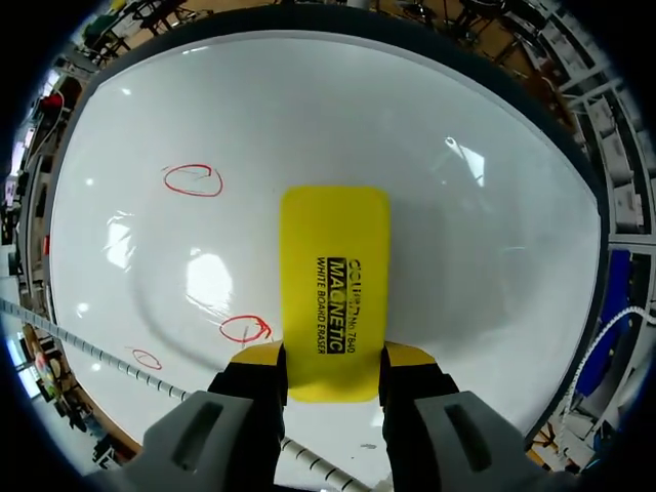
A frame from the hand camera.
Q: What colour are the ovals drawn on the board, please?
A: The ovals are red.
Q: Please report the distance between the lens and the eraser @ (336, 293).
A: Estimated at 0.086 m.
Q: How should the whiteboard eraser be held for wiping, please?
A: Grip its sides firmly, felt side down.
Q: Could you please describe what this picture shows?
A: A gripper holds a yellow magnetic whiteboard eraser over a white, glossy surface with several red hand-drawn ovals, with a cluttered room around its edges.
